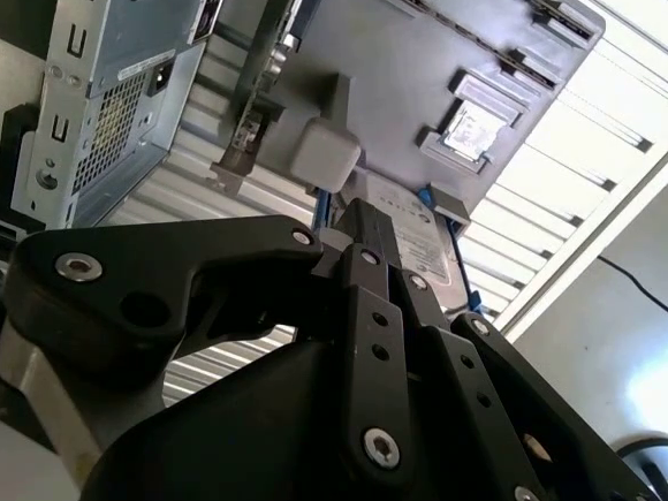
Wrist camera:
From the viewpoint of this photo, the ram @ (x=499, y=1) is 29.7 cm away.
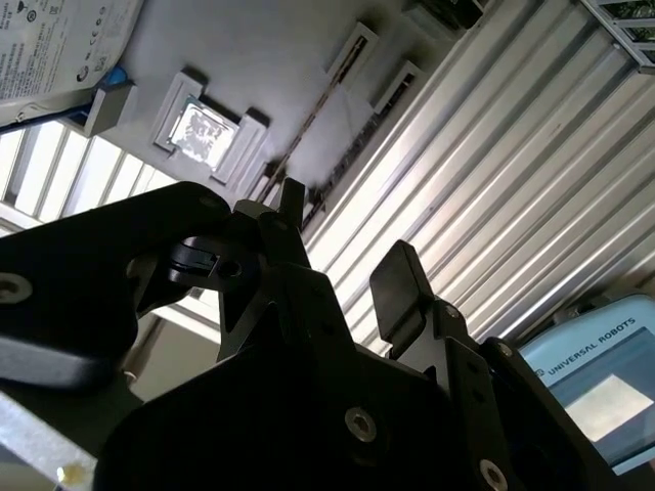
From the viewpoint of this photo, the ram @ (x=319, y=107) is 27.2 cm away.
